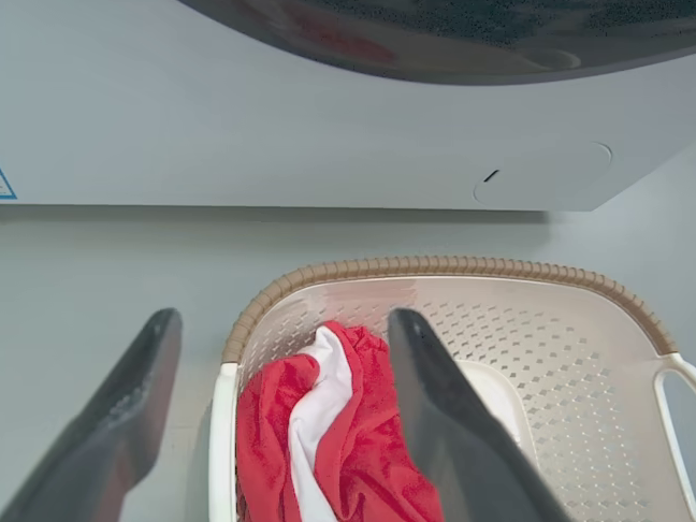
(1) The spot at (72, 114) further away than the spot at (592, 114)?
Solution: no
(2) Is the spot at (168, 105) in excess of 41 cm from the lens?
Solution: no
(3) How much distance separates the camera from the spot at (2, 153)? No need to be exact.
Solution: Somewhere near 33 cm.
(4) Estimate depth: the spot at (399, 99). No need to be exact.
Solution: Depth: 35 cm.
(5) what is distance of the spot at (535, 306) to the camera
No need to be exact.
Solution: Roughly 38 cm from the viewpoint.
(6) Find the distance between the spot at (42, 310) and the camera. No need to be exact.
Solution: About 39 cm from the camera.
(7) Length of the straight line joining the spot at (399, 99) and the spot at (535, 306)? No need to be exact.
Solution: About 17 cm, straight-line.
(8) Taking depth into account, what's the distance between the spot at (592, 114) and the spot at (168, 105)? No need to be exact.
Solution: approx 31 cm
